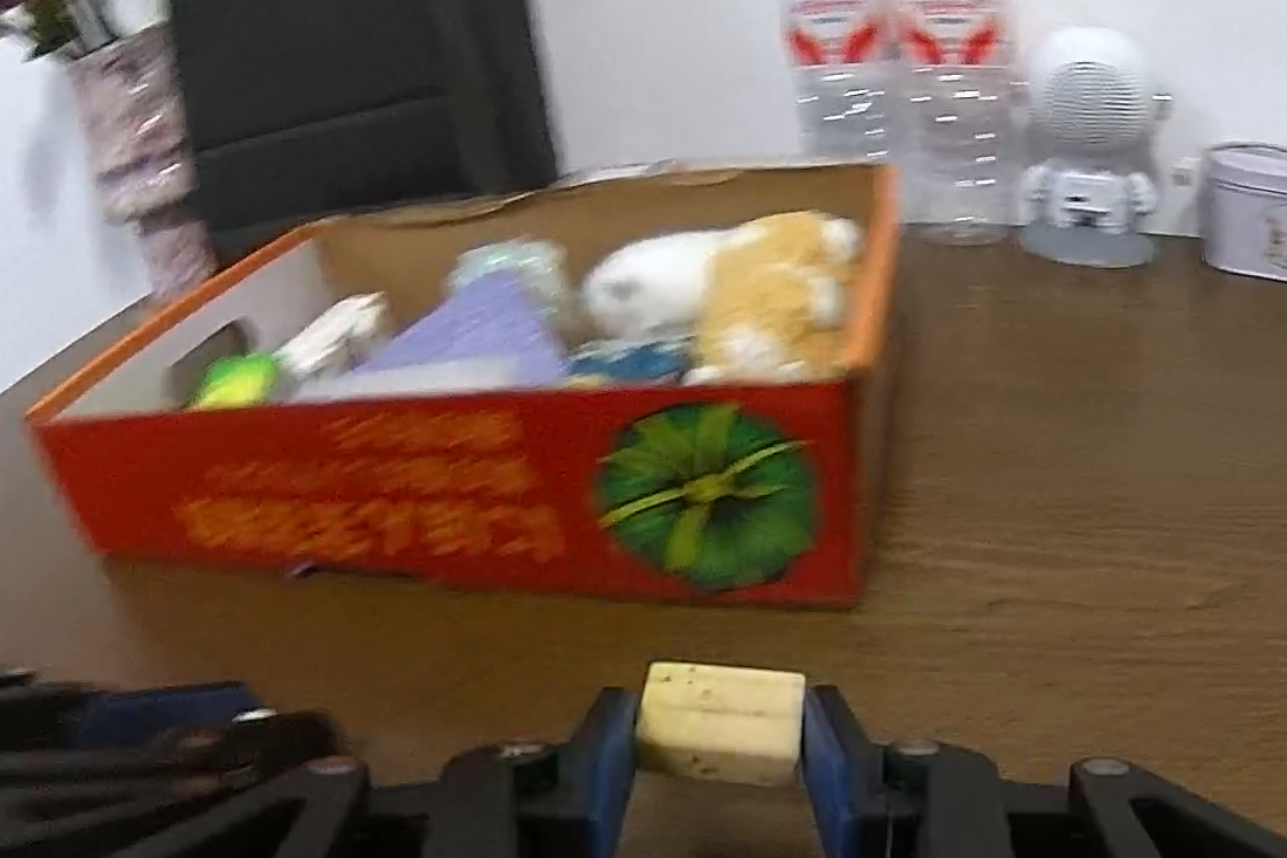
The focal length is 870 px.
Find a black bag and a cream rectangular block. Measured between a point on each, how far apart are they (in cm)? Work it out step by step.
Black bag: at (344, 12), depth ≈ 41.9 cm
Cream rectangular block: at (721, 722), depth ≈ 12.7 cm
Gap in the image plane ≈ 39.1 cm
Depth gap = 41.9 - 12.7 = 29.2 cm
Distance = sqrt(gap in the image plane^2 + depth gap^2) = sqrt(39.1^2 + 29.2^2) = 48.8 cm
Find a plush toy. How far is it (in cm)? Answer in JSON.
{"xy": [730, 293], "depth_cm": 30.9}
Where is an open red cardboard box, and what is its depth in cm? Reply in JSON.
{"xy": [484, 480], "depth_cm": 22.6}
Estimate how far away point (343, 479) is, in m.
0.23
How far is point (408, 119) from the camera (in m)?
0.45
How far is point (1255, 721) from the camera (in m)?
0.18
